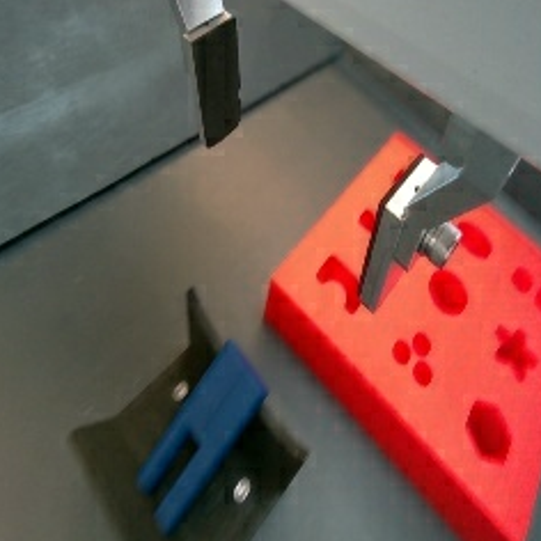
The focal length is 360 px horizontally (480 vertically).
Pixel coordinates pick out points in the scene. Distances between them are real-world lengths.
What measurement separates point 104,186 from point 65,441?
194mm

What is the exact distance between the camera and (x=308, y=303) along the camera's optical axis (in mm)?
299

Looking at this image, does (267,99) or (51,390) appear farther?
(267,99)

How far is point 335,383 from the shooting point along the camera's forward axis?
30.9cm

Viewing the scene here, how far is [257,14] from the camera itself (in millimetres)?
475

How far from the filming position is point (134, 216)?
1.224 ft

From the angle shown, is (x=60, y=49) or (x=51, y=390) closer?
(x=51, y=390)

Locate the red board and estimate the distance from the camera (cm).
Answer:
(445, 340), 30.3 cm

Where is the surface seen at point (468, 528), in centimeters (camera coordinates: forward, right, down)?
(26.9, 15.0, 14.7)

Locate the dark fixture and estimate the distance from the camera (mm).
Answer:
(122, 443), 267 mm

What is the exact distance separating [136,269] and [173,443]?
0.485ft

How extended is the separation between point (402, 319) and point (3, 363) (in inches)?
13.08

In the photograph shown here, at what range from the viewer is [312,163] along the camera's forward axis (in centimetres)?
45.0

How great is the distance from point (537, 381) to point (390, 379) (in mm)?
134

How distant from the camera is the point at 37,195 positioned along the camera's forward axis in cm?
34.1

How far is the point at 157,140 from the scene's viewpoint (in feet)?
1.33

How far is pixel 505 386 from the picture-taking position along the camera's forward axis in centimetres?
29.3

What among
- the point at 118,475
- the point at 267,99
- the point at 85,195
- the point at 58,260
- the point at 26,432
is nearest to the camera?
the point at 118,475

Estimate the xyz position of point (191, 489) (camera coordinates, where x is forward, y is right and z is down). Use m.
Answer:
(0.239, -0.053, 0.110)
